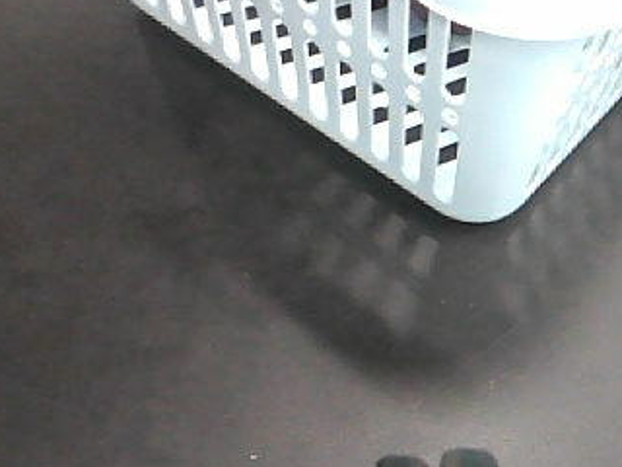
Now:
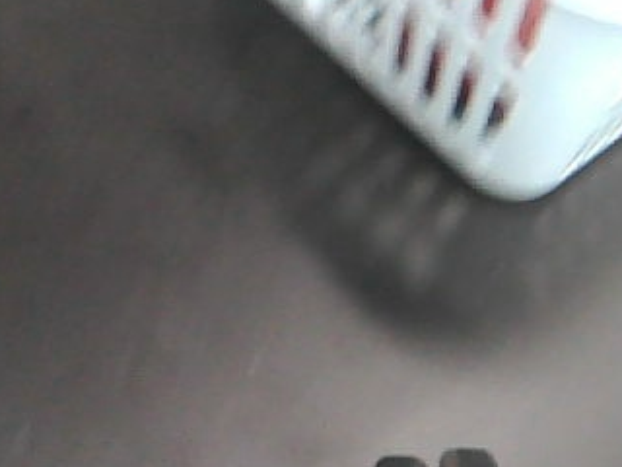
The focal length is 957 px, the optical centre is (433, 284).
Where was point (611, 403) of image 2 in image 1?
[606, 417]
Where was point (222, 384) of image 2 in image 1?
[223, 463]
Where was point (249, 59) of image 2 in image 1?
[204, 135]
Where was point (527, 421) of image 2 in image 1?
[527, 448]
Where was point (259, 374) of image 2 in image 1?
[258, 447]
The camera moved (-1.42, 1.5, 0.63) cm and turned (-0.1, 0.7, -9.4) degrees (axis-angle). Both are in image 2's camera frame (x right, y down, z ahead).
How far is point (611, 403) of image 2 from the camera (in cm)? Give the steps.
Match in image 1: (606, 417)
Lens distortion: small
Without the rotation = (606, 417) rotated by (0.1, -0.7, 9.4) degrees = (570, 440)
Shift in x = 570 − 611 = -41 px
Pixels from centre = 570 − 433 = 137 px
Depth = (focal length × move right − pixels from centre × move ahead) ÷ shift = (957 × (-1.42) − 137 × 0.63) ÷ (-41) = (-1358.94 − 86.31) ÷ (-41) = -1445.25 ÷ (-41) = 35.2 cm
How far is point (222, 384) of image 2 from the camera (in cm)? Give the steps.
Match in image 1: (223, 463)
Lens distortion: small
Without the rotation = (223, 463) rotated by (0.1, -0.7, 9.4) degrees = (184, 424)
Shift in y = 424 − 384 = 40 px
Pixels from centre = 424 − 284 = 140 px
Depth = (focal length × move down − pixels from centre × move ahead) ÷ shift = (957 × 1.5 − 140 × 0.63) ÷ 40 = (1435.5 − 88.2) ÷ 40 = 1347.3 ÷ 40 = 33.7 cm
